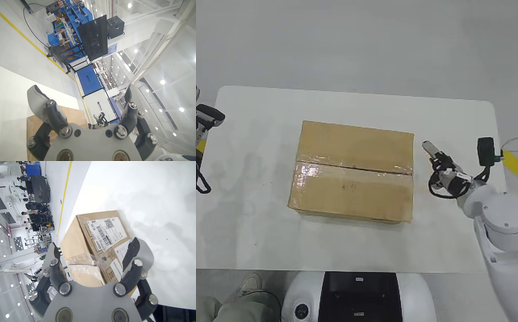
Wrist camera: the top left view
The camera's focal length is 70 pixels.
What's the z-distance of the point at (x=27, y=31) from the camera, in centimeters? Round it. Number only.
149

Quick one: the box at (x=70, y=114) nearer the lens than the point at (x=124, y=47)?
Yes

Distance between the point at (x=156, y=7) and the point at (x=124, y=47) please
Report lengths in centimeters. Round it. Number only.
250

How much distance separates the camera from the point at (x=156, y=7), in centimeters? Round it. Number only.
315

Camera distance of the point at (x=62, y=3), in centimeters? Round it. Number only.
393

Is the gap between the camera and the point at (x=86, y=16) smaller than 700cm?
Yes

